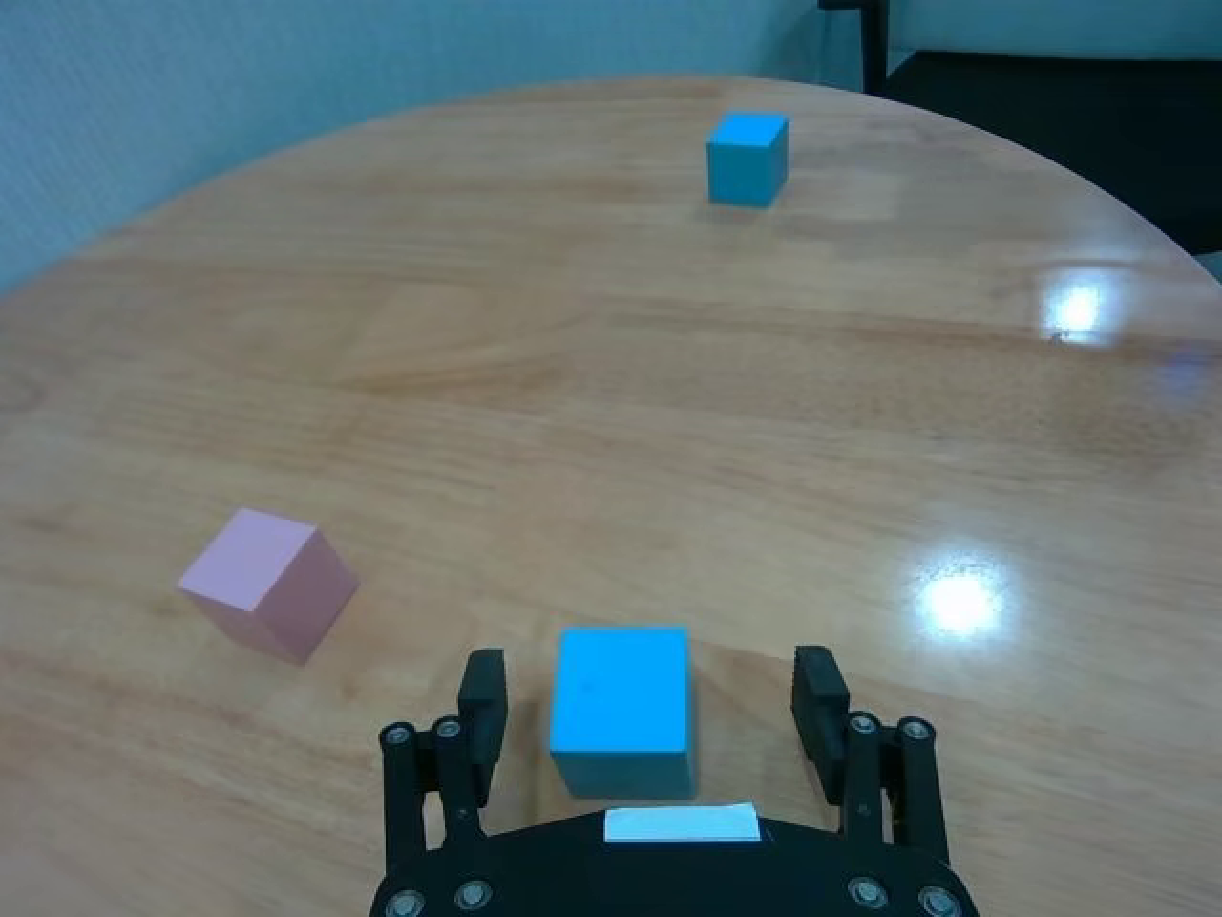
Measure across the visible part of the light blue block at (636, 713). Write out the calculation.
True size ~ 3.1 cm
Opposite edges: (550, 713), (694, 713)
Size in pixels = 694 - 550 = 144 px
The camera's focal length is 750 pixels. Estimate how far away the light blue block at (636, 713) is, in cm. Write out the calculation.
Depth = focal length * true size / size in pixels = 750 * 3.1 / 144 = 16.1 cm
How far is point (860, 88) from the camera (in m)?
1.27
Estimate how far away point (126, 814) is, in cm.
19.8
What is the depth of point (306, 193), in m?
0.44
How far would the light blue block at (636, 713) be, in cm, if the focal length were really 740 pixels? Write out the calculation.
Depth = focal length * true size / size in pixels = 740 * 3.1 / 144 = 15.9 cm
